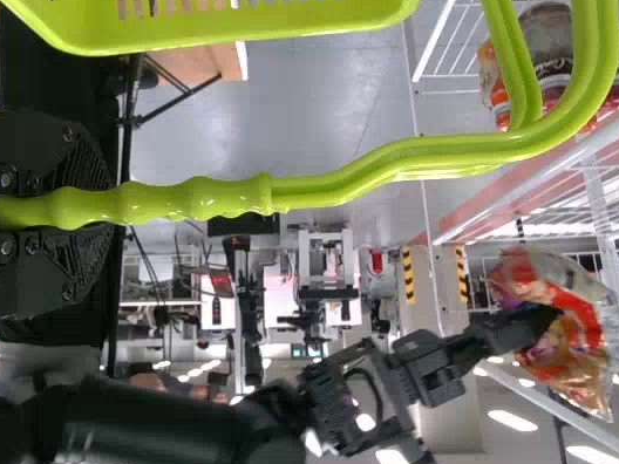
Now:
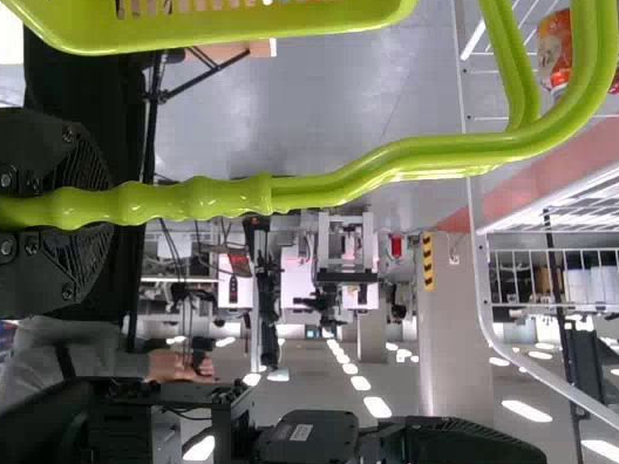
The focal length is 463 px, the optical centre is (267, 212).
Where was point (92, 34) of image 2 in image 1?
moved
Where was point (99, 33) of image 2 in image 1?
moved
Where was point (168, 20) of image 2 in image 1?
moved
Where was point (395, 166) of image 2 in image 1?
moved
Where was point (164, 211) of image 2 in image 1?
moved
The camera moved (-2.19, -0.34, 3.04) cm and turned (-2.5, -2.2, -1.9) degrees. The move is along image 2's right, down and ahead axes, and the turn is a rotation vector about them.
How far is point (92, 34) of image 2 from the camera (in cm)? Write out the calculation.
In image 1: it moved, so can't triangulate
Estimated depth ≈ 35.6 cm
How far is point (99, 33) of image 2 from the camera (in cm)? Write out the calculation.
In image 1: it moved, so can't triangulate
Estimated depth ≈ 35.8 cm
